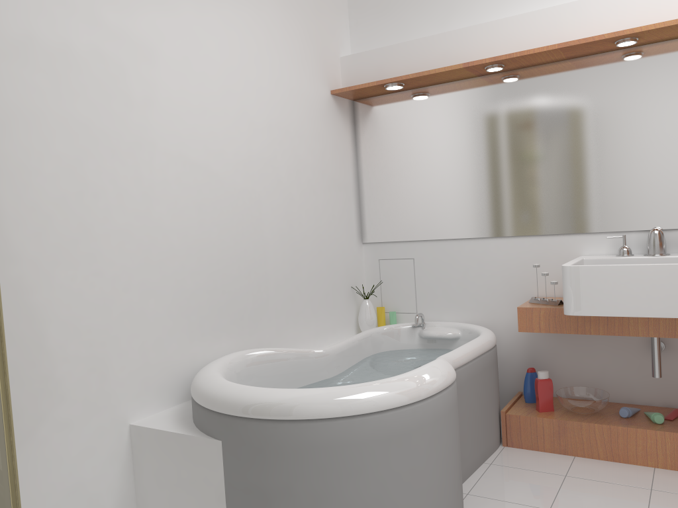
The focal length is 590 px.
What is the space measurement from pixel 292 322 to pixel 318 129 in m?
1.09

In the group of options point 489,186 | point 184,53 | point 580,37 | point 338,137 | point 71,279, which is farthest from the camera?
point 338,137

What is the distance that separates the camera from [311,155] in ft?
10.6

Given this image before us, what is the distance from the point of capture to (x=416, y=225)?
349 centimetres

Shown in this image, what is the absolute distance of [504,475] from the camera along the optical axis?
2.63 meters

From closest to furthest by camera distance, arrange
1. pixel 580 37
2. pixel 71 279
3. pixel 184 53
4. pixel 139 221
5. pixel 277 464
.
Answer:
pixel 277 464 < pixel 71 279 < pixel 139 221 < pixel 184 53 < pixel 580 37

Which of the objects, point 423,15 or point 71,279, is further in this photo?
point 423,15

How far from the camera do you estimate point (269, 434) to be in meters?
1.81

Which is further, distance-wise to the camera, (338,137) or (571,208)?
(338,137)

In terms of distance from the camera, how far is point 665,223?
2.81m

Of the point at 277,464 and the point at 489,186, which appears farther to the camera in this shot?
the point at 489,186

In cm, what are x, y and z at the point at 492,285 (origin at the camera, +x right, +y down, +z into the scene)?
(86, 18, 328)

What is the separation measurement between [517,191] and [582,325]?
823mm

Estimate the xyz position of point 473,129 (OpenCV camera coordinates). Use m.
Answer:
(0.75, -0.69, 3.26)

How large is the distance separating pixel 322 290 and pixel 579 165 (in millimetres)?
1501

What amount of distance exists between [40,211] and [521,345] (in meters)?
2.46

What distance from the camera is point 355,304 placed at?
11.8 feet

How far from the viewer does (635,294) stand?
2.42 metres

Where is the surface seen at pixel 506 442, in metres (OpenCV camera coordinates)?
(0.84, 0.95, 2.94)

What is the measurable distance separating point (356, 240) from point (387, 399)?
1868mm

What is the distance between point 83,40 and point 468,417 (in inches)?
85.2

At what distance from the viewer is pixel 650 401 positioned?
2.91m

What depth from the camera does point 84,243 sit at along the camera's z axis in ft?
6.61
